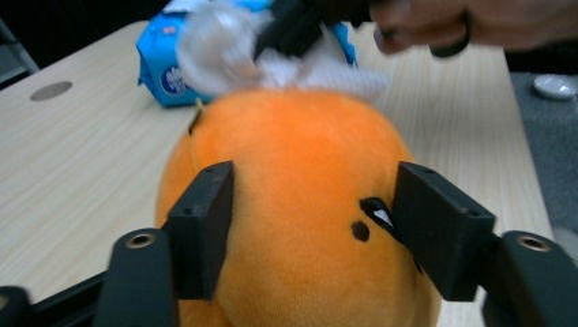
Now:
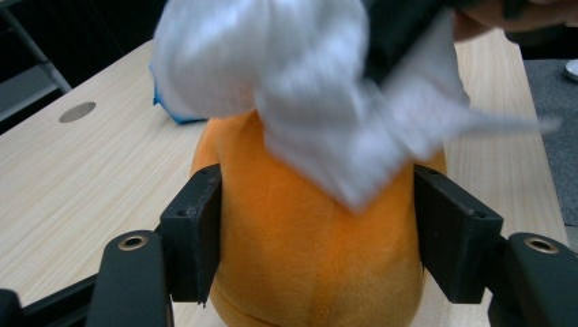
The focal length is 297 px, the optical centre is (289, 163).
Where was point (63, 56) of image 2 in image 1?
[33, 37]
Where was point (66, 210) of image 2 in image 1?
[36, 191]
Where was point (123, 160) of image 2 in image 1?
[102, 141]
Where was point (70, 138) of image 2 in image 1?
[42, 117]
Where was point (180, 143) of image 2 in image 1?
[165, 127]
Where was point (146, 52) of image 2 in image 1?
[129, 35]
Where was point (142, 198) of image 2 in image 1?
[123, 180]
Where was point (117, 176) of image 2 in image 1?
[96, 157]
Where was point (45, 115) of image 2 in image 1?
[14, 92]
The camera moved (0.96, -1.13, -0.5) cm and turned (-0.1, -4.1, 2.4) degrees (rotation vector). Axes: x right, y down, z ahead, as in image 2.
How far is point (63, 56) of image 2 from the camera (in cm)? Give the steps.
In image 1: (33, 37)
Lens distortion: small
Corrected for the turn = (33, 37) rotated by (0.1, 4.1, -2.4) degrees = (63, 53)
Parallax in y = 53 - 56 = -3 px, too small to triangulate
Depth: about 166.8 cm
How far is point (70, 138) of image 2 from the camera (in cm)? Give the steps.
In image 1: (42, 117)
Lens distortion: small
Corrected for the turn = (42, 117) rotated by (0.1, 4.1, -2.4) degrees = (74, 128)
Parallax in y = 128 - 138 = -10 px
Pixels from centre = 128 - 163 = -35 px
Depth = (focal length * move down - pixels from centre * move ahead) / parallax = (297 * (-1.13) - (-35) * (-0.5)) / (-10) = (-335.61 - 17.5) / (-10) = -353.11 / (-10) = 35.3 cm
